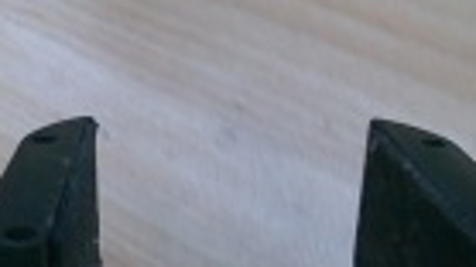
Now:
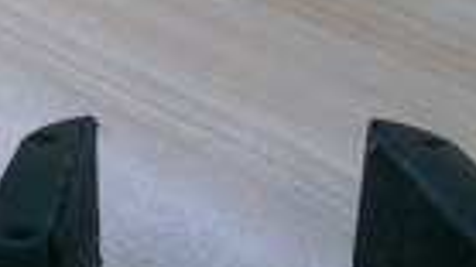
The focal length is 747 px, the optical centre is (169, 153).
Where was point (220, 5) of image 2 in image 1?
[230, 148]
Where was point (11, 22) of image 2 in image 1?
hidden
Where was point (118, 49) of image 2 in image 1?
[134, 200]
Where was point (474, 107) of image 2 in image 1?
hidden
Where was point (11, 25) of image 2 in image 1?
hidden
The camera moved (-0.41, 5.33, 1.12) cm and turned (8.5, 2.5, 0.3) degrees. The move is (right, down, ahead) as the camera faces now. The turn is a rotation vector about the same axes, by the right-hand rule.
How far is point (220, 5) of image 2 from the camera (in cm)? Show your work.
In image 1: (230, 148)
Lens distortion: small
With the camera's turn undone = (230, 148) rotated by (-8.5, -2.5, -0.3) degrees = (198, 259)
Shift in y = 259 - 5 = 254 px
Pixels from centre = 259 - 153 = 106 px
Depth = (focal length × move down - pixels from centre × move ahead) / shift = (747 × 5.33 - 106 × 1.12) / 254 = (3981.51 - 118.72) / 254 = 3862.79 / 254 = 15.2 cm
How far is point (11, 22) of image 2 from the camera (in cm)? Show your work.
In image 1: hidden, so can't triangulate
Estimated depth ≈ 14.6 cm
